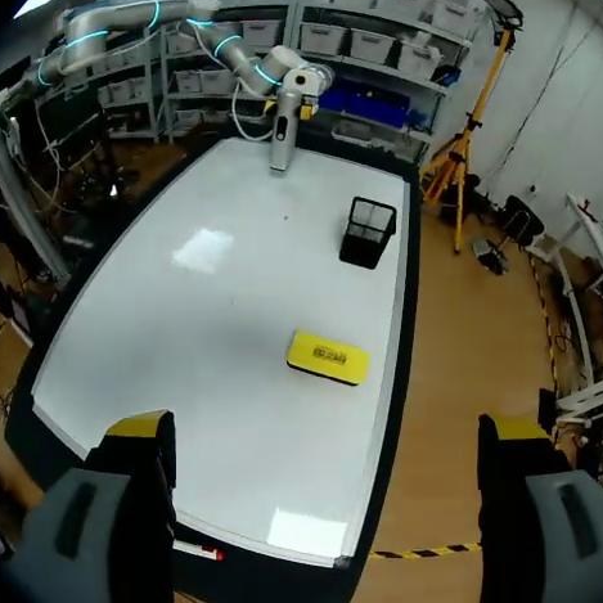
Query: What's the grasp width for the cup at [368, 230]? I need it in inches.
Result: It's about 2.9 in across.
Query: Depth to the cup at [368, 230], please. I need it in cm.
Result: Around 42.2 cm.
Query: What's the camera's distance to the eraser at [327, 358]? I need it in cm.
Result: About 36.6 cm from the camera.
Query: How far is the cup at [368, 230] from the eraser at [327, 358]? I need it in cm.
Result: Looks like 20.9 cm.
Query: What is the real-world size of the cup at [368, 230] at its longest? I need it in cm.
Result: around 12.3 cm
